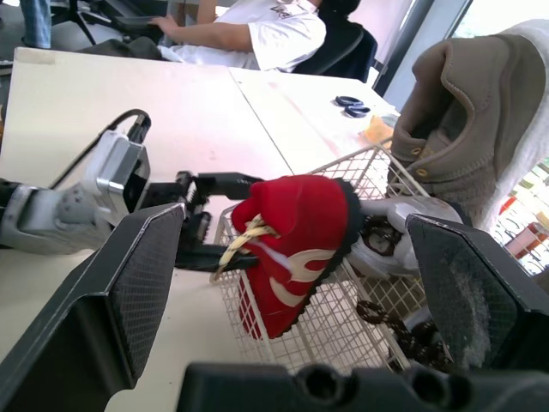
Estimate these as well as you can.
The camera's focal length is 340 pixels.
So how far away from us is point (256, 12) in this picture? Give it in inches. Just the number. 42.9
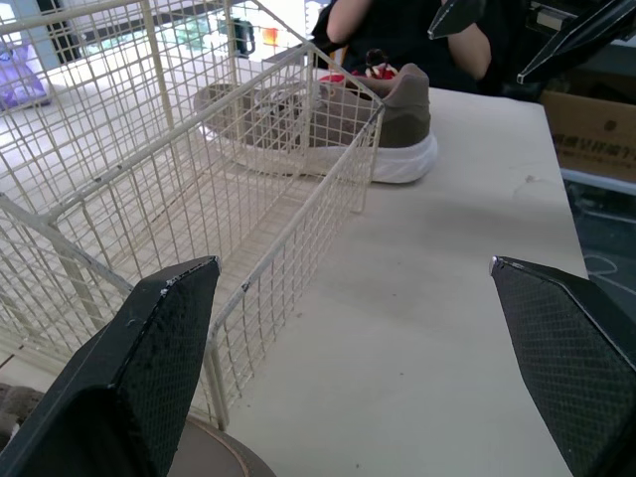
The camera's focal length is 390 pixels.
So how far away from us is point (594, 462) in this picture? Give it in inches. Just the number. 2.5
